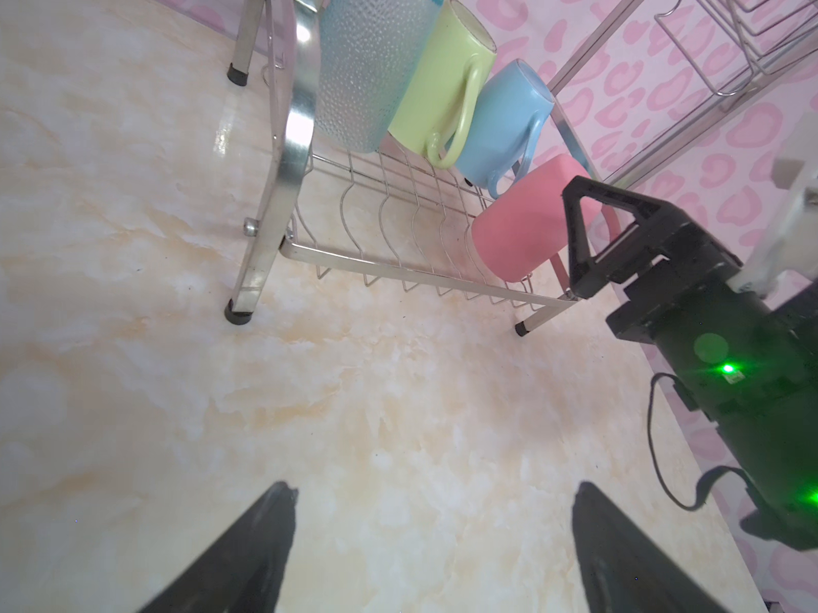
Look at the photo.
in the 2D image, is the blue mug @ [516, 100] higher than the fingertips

yes

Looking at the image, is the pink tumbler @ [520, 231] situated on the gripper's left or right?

right

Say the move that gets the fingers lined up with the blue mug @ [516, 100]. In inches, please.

right by 3.5 and up by 4.2

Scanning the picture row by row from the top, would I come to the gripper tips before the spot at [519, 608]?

yes

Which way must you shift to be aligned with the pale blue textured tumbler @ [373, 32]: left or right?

left

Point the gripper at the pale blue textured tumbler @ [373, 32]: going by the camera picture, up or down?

up

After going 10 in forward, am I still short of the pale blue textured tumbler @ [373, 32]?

no

